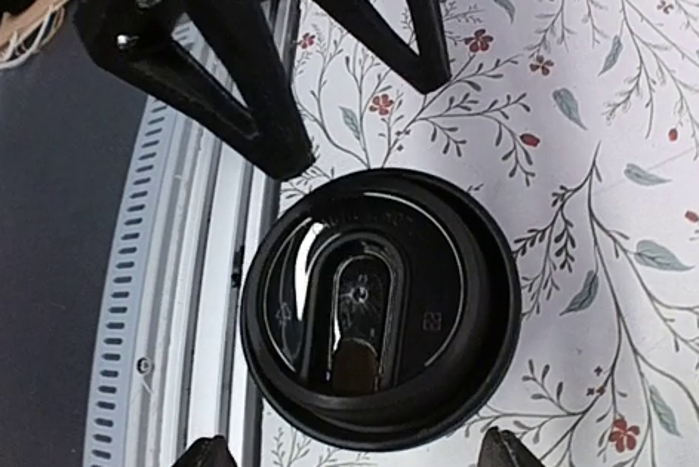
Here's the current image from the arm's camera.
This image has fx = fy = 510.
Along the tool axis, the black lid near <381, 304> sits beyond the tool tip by 0.05 m.
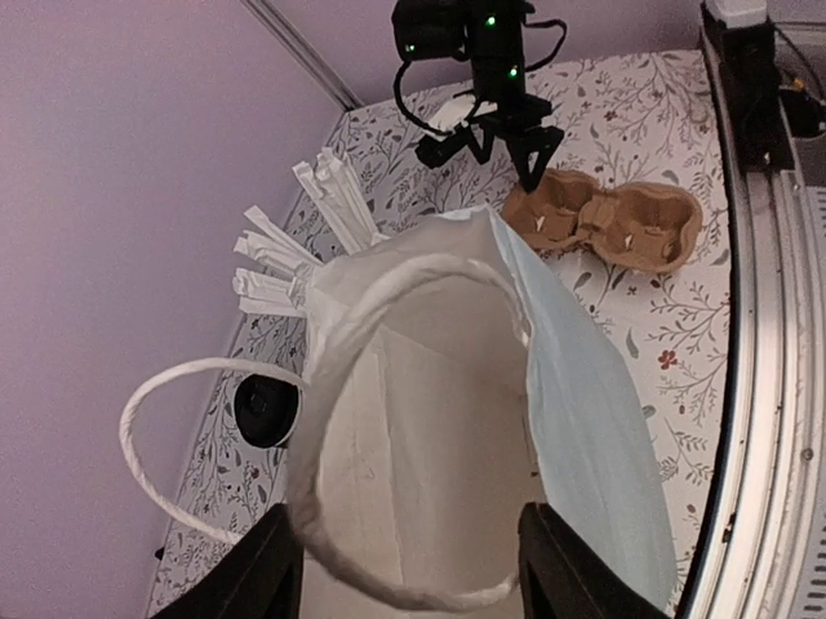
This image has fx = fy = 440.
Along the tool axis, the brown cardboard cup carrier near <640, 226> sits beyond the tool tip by 0.34 m.
